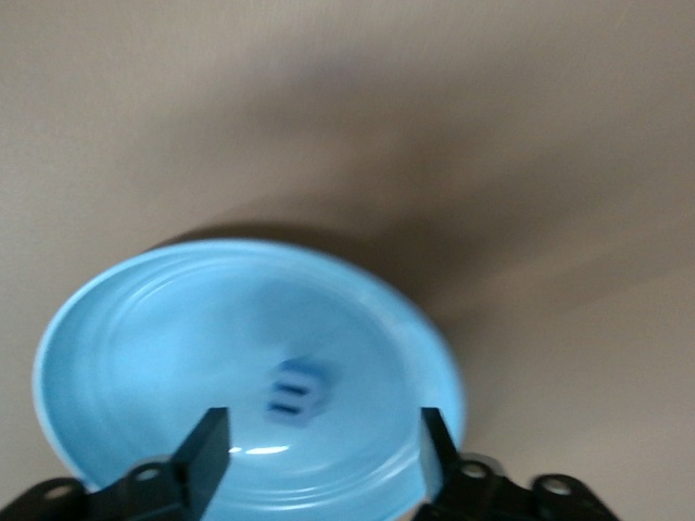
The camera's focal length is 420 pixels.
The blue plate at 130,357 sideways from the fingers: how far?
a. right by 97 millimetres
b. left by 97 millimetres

b

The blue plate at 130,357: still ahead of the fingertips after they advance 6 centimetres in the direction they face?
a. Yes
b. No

b

